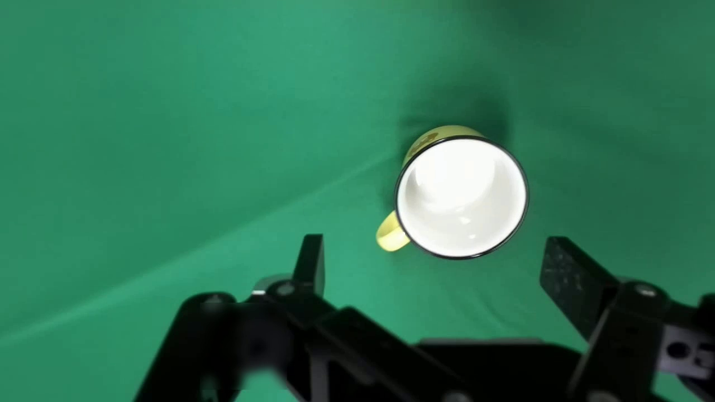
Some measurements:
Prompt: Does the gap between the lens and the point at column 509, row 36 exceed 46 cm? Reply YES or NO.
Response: NO.

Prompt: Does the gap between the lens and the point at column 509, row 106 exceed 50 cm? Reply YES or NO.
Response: NO.

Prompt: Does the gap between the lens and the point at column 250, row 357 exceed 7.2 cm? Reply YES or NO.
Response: YES.

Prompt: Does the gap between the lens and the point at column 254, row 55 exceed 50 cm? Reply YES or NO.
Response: NO.

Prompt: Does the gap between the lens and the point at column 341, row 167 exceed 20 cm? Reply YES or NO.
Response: YES.

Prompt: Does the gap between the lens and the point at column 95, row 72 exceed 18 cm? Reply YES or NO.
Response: YES.

